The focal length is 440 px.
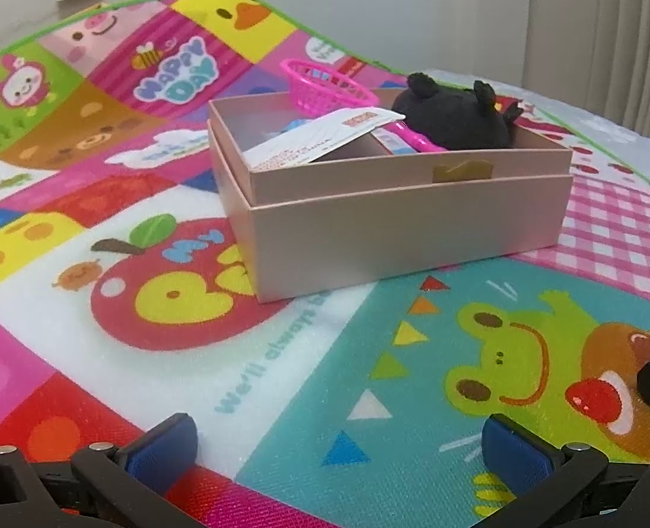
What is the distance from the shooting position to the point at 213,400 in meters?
0.16

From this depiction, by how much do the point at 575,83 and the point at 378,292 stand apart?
169.5 cm

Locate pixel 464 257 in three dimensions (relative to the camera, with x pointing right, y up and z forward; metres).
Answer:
(0.079, 0.005, 0.246)

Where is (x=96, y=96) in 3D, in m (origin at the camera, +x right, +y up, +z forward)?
(-0.353, 0.269, 0.595)

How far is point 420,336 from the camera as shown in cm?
19.2

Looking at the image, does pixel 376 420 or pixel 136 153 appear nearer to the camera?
pixel 376 420

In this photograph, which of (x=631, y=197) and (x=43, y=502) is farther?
(x=631, y=197)

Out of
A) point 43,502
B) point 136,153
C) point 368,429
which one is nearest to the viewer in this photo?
point 43,502

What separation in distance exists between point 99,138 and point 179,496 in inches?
21.85

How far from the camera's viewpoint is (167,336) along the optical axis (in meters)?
0.19

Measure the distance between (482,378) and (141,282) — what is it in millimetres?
182

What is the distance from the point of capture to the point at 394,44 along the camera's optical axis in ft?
4.10

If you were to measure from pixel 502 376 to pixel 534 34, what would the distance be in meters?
1.56

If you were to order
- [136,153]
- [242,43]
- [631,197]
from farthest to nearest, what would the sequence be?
[242,43]
[136,153]
[631,197]

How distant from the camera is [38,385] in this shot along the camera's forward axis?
0.16m

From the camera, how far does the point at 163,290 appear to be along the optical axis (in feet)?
0.74

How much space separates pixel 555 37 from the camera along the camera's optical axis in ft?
4.30

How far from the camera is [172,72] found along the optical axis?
63.9cm

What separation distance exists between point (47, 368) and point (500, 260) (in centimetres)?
25.1

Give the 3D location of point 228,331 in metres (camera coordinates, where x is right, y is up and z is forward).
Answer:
(-0.044, -0.030, 0.198)

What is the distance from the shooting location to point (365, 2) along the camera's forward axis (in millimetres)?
1163

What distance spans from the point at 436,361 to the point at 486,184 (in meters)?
0.10

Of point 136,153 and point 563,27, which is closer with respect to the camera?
point 136,153
